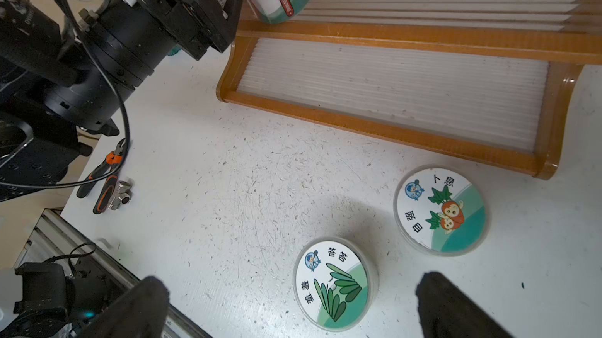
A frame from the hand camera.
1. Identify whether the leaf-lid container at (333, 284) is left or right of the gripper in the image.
right
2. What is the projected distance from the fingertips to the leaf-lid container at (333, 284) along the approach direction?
roughly 11.5 cm
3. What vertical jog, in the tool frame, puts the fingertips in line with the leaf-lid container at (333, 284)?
down by 15.1 cm
